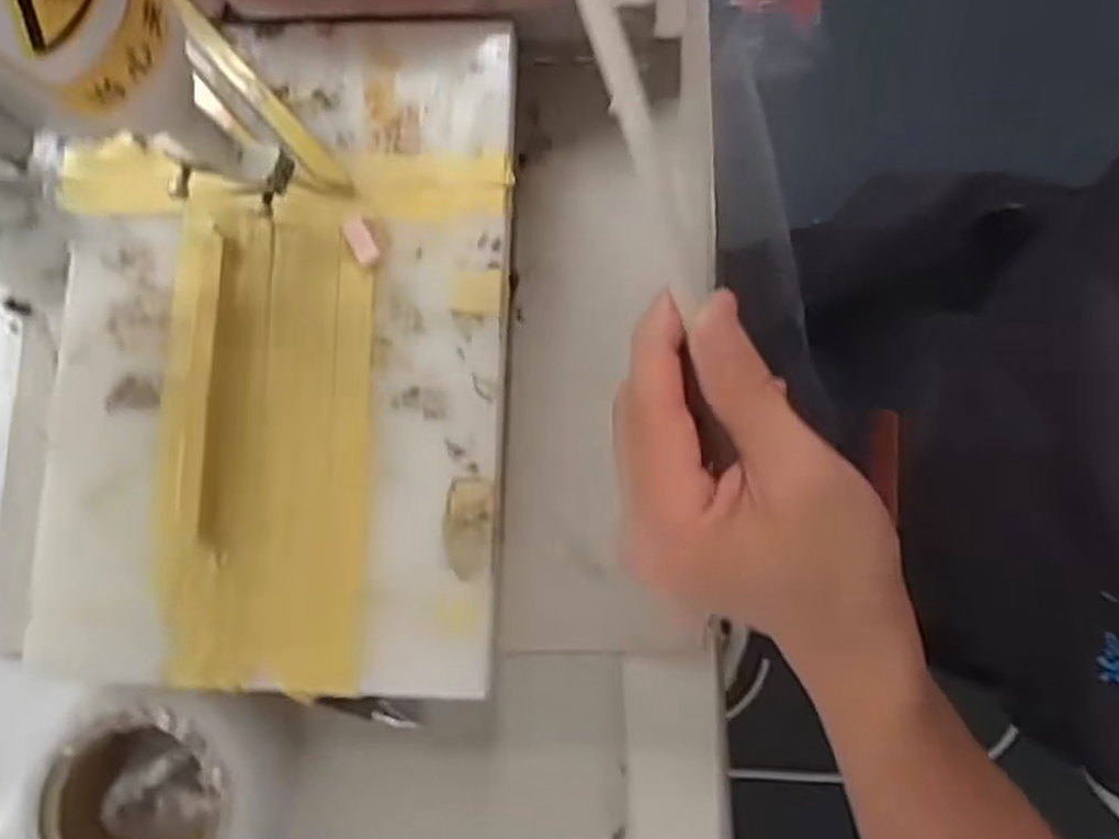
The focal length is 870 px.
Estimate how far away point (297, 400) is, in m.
0.378
